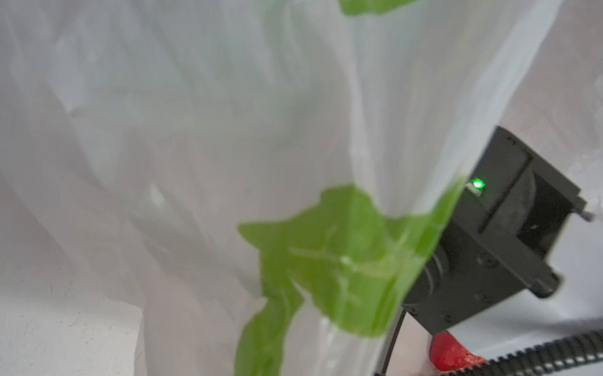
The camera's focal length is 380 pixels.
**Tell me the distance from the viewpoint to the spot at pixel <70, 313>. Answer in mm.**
The depth is 205 mm.

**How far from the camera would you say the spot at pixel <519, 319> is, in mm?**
150 mm or so.

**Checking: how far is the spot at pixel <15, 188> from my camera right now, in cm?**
It's about 19.8 cm away.

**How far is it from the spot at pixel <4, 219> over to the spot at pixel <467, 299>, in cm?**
My estimate is 23.7 cm.

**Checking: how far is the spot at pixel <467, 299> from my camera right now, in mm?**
It's about 154 mm away.

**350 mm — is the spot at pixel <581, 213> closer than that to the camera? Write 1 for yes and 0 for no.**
1

